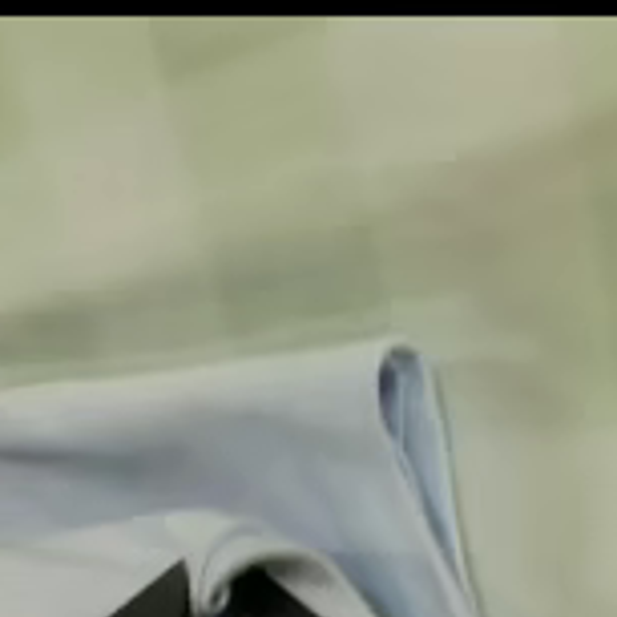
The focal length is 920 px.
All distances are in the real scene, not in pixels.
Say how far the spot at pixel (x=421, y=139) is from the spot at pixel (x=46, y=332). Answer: about 11.6 cm
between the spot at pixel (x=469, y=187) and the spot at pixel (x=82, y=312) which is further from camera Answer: the spot at pixel (x=82, y=312)
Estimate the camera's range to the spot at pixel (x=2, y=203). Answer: about 23.5 cm
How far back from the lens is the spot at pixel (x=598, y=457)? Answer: about 17.9 cm
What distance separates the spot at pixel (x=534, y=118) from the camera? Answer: about 16.7 cm
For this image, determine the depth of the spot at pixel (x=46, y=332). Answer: about 24.2 cm
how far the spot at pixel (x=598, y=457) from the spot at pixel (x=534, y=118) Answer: about 6.3 cm
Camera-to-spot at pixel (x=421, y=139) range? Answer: about 17.8 cm
